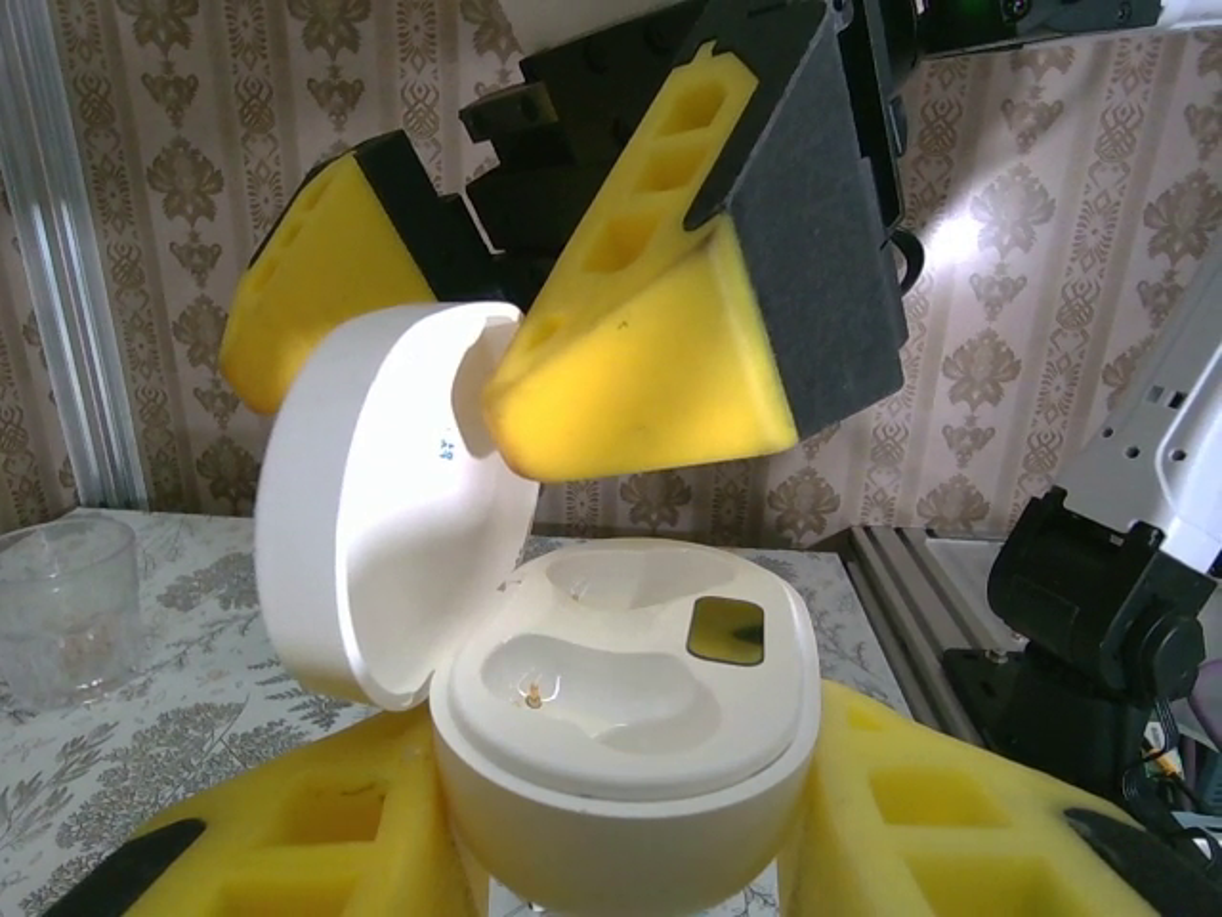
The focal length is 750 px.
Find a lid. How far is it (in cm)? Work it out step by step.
Position in the image: (392, 511)
Edge pixels: (397, 308), (397, 707)
Size in the image = 707 - 308 = 399 px
True size ≈ 3.8 cm
Distance = focal length * true size / size in the image = 750 * 3.8 / 399 = 7.1 cm
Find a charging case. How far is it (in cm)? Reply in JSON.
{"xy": [617, 686], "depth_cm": 7.4}
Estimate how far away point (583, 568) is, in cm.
9.6
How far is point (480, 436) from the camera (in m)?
0.098
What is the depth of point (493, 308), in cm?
9.1
